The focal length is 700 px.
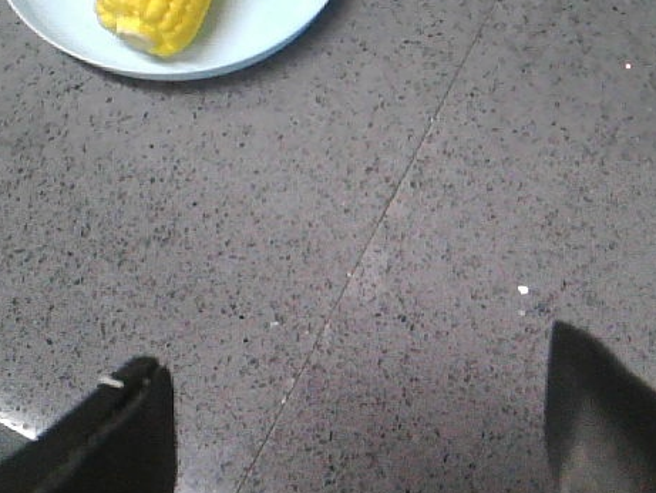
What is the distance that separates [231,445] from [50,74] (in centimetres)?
20.2

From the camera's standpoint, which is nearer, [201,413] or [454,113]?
[201,413]

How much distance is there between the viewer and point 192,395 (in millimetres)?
299

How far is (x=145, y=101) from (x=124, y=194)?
0.05 meters

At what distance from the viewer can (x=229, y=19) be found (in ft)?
1.18

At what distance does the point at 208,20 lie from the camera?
0.36 metres

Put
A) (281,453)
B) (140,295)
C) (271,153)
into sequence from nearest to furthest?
(281,453) < (140,295) < (271,153)

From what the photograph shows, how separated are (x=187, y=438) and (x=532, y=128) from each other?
216 millimetres

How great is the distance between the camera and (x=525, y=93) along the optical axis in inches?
13.86

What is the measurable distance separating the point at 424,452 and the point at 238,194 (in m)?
0.14

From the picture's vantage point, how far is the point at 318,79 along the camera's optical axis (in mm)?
353

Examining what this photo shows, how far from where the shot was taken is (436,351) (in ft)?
1.01

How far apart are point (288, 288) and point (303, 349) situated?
28mm

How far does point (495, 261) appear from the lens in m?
0.32

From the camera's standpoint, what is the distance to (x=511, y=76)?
0.35m

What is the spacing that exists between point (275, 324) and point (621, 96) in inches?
8.25

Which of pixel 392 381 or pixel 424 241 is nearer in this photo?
pixel 392 381

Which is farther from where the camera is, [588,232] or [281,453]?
[588,232]

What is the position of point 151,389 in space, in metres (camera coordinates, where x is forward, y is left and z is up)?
(0.105, 0.026, -0.021)

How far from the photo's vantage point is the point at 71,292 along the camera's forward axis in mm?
314

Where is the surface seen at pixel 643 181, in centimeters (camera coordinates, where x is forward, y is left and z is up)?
(33.6, -15.3, 3.1)

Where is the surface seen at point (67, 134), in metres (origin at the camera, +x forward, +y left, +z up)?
(0.340, 0.125, 0.054)

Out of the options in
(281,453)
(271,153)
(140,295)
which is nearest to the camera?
(281,453)
